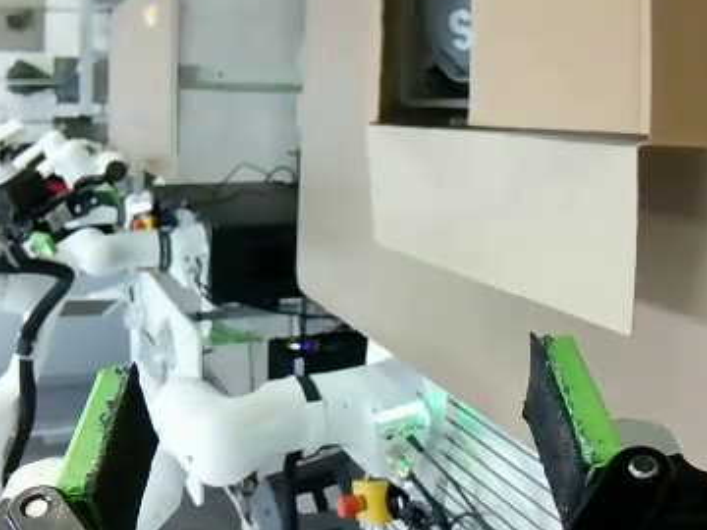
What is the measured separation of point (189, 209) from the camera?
2.07 meters

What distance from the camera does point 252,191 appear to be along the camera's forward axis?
7.802 feet

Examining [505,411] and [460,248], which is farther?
[505,411]

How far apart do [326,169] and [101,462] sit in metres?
0.92

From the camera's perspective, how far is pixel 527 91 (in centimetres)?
47.1

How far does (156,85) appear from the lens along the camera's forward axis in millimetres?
1921

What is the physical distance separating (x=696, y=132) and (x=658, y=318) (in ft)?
0.52

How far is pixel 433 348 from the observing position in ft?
2.66

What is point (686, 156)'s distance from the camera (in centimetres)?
48.8

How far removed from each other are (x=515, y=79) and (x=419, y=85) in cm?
20.8

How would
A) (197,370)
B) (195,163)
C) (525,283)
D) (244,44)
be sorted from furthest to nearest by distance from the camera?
1. (195,163)
2. (244,44)
3. (197,370)
4. (525,283)

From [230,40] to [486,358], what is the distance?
10.460ft

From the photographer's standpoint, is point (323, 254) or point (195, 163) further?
point (195, 163)

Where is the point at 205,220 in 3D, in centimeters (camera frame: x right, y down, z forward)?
(-40.8, -11.9, 194.7)

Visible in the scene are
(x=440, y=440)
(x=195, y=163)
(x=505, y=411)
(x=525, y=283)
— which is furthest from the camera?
(x=195, y=163)

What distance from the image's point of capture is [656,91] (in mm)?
403

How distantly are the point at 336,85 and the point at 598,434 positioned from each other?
915mm

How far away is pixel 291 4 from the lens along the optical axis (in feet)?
9.43

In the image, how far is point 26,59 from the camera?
187.96 inches

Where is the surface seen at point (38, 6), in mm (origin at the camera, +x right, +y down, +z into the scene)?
(-2328, -1888, 4710)

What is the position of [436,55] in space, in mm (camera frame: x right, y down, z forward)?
(78, -191, 639)

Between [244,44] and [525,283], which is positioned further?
[244,44]

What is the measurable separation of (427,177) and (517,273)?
0.14 m
